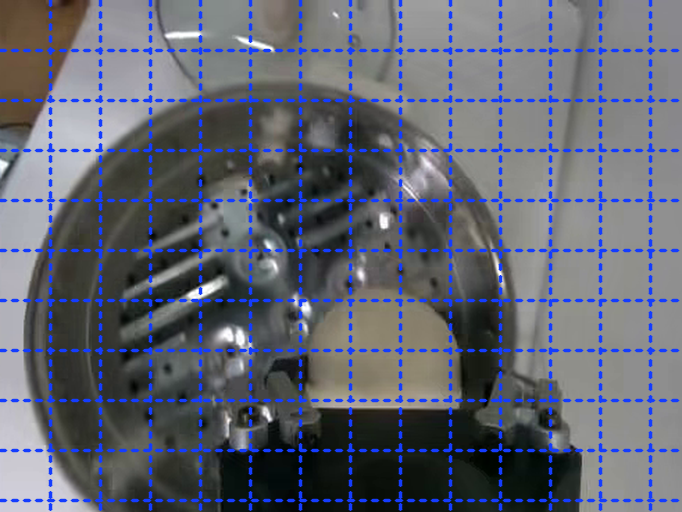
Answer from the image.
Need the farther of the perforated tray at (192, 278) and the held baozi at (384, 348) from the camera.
The perforated tray.

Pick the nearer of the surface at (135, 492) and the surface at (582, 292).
The surface at (135, 492).

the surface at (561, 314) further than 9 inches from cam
Yep.

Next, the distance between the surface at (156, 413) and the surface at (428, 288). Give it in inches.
8.6 inches.

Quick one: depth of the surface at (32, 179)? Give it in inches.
19.4 inches.

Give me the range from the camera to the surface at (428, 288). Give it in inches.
14.3 inches.

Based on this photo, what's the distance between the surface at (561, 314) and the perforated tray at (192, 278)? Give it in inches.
16.3 inches.

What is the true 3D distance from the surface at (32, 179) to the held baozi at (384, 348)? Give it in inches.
17.6 inches.

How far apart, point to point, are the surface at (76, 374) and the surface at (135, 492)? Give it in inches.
3.2 inches.

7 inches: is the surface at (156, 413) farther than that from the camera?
Yep.

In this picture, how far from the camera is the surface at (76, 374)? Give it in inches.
11.5 inches.

